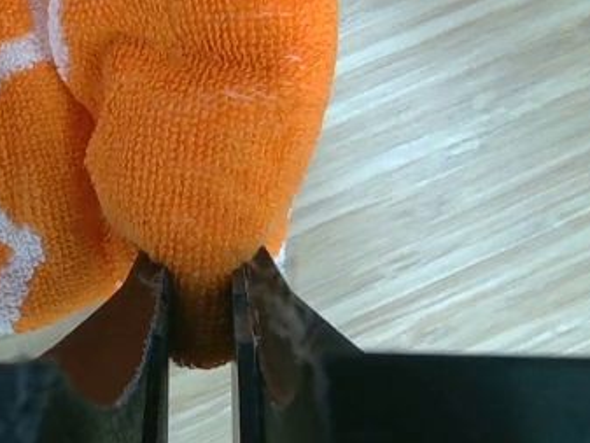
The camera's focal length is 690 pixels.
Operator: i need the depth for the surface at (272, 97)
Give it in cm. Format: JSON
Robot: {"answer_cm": 11}
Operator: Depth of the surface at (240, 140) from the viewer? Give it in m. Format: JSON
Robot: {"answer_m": 0.11}
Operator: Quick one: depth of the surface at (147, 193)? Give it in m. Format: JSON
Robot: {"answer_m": 0.11}
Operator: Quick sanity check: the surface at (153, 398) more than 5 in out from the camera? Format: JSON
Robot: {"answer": false}
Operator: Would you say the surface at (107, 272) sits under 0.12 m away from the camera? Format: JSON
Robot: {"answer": false}
